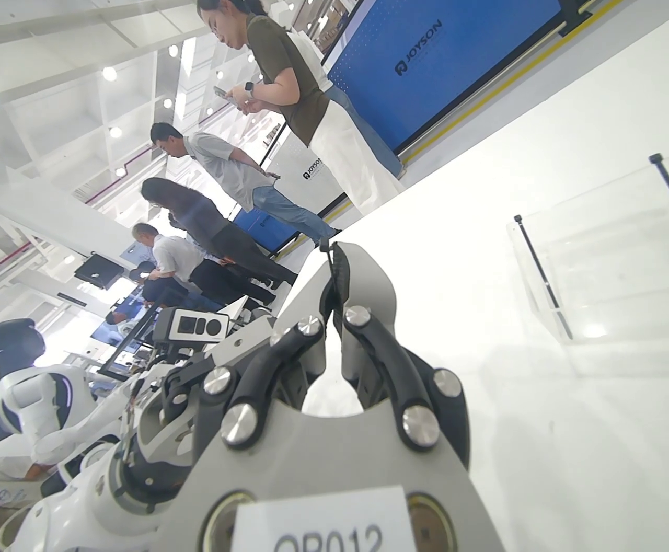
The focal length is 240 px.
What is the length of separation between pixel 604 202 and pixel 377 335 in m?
0.249

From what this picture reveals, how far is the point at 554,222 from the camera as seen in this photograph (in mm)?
220

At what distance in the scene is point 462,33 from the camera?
62.88 inches

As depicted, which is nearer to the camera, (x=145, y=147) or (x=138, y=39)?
(x=138, y=39)

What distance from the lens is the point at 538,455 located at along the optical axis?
0.145m

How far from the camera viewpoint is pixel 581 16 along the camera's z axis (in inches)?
55.17

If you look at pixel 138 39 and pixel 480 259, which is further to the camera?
pixel 138 39

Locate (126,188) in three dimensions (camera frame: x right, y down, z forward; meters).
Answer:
(-3.862, -1.197, 3.976)

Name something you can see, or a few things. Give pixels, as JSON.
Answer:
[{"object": "clear acrylic stand", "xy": [590, 272]}]

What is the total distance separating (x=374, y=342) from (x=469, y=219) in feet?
0.935

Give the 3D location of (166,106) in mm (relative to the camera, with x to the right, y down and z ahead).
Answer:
(-3248, -2667, 4079)

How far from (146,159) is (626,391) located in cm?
586.9

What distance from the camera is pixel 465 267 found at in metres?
0.269

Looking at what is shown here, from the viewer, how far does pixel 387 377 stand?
0.069 meters

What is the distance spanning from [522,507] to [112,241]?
4.268m

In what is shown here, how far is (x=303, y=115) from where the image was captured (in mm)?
1123

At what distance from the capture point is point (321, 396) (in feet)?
1.078

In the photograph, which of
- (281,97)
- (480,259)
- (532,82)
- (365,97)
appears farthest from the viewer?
(365,97)
